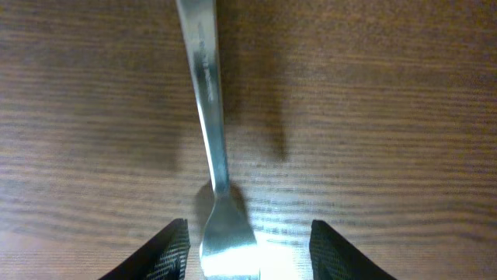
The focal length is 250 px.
Question: Along the approach direction, how far must the gripper still advance to reach the thin metal utensil @ [230, 257]? Give it in centimetres.
Answer: about 1.0 centimetres

Question: how much left or right till im lined up with the thin metal utensil @ [230, 257]
Give it in centimetres.
Answer: left by 0.7 centimetres

Question: In the end effector frame, what up/down move lines me up with the thin metal utensil @ [230, 257]? Give it in centimetres.
Answer: down by 2.5 centimetres

